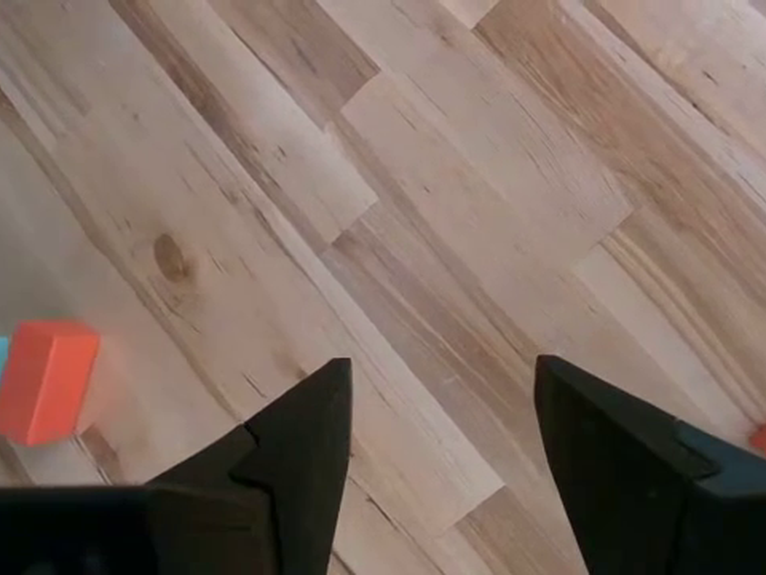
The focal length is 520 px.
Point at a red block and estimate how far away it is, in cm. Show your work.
Position in the image: (51, 352)
Edges: (26, 445), (61, 321)
Apparent size = √((61 − 26)² + (445 − 321)²) = 129 px
Actual size ≈ 6.7 cm
Depth = focal length × actual size ÷ apparent size = 520 × 6.7 ÷ 129 = 27.0 cm
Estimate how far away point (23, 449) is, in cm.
30.7
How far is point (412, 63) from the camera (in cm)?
26.2
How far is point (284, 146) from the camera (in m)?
0.276
